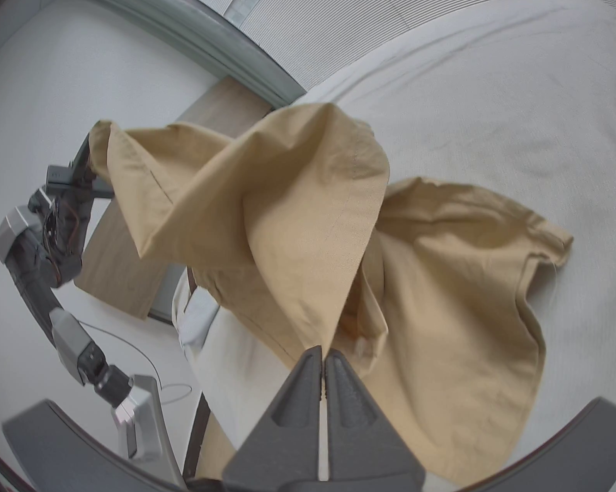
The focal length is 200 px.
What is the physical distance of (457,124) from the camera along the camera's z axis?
18.1 centimetres

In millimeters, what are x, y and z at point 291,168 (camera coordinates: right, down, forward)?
(-11, -51, 125)

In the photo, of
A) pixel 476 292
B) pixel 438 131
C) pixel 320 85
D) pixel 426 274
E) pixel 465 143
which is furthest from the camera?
pixel 320 85

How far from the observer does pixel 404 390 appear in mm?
112

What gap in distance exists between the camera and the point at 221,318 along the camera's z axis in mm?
390

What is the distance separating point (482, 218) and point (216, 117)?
1.345 m

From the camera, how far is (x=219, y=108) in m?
1.021

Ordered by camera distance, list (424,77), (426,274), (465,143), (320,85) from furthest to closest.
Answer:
(320,85)
(424,77)
(465,143)
(426,274)

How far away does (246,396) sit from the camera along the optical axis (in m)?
0.230

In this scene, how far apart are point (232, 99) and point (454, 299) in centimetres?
148.6

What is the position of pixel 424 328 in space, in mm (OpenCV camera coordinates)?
(82, 59, 123)

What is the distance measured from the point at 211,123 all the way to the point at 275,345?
4.072ft

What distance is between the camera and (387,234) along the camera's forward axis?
7.01 inches

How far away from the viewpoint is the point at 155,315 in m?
0.789

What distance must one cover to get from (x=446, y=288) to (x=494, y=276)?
37mm

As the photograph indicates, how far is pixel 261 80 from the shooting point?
1038mm

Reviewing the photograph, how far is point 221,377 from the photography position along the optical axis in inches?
11.67

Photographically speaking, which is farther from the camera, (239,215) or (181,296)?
(181,296)

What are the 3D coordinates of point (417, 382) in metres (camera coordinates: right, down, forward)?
(0.074, 0.094, 0.109)

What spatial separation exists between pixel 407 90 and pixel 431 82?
0.168 feet

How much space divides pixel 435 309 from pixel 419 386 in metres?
0.056

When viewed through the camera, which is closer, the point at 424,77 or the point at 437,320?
the point at 437,320

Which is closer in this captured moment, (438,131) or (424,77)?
(438,131)
